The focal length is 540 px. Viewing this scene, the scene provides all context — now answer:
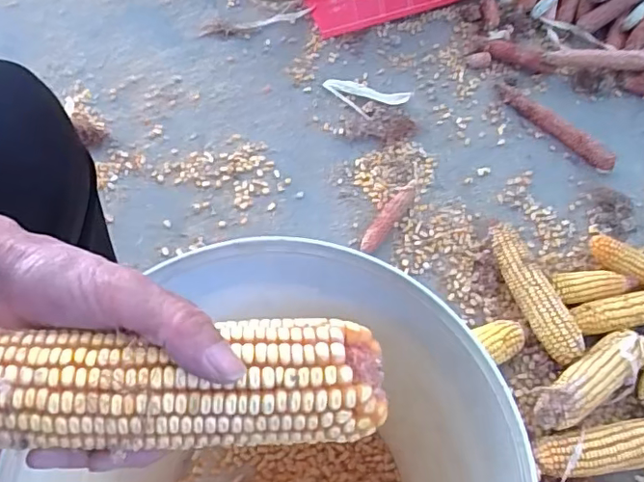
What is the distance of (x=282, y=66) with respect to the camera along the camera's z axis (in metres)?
0.929

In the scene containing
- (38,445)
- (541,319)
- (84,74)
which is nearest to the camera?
(38,445)

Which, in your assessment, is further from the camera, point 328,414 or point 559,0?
point 559,0

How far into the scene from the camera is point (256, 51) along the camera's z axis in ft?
3.097

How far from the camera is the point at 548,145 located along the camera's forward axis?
2.829 ft

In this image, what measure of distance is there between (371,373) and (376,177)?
0.613 m

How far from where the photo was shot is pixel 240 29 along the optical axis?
965 millimetres

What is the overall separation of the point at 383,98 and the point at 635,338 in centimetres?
50.9

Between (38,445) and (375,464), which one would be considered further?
(375,464)

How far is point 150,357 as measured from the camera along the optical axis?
0.211 m

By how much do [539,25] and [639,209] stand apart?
385 millimetres

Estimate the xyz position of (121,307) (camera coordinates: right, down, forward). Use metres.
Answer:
(-0.077, 0.025, 0.208)

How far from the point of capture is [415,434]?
514 millimetres

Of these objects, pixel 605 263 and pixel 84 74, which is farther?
pixel 84 74

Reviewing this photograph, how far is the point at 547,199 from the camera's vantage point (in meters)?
0.814

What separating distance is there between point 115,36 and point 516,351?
32.67 inches

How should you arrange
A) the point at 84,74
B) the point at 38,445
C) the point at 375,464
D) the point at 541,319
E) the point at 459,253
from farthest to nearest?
the point at 84,74
the point at 459,253
the point at 541,319
the point at 375,464
the point at 38,445

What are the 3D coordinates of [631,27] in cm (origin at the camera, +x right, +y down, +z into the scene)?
(53.2, -36.6, 92.7)

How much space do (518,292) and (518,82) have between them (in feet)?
1.336

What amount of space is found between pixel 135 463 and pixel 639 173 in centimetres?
87.4

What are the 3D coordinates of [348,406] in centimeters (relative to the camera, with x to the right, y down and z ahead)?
(1.1, 6.6, 21.6)

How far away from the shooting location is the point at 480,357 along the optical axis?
33.1 cm

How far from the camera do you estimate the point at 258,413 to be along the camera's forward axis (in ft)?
0.693
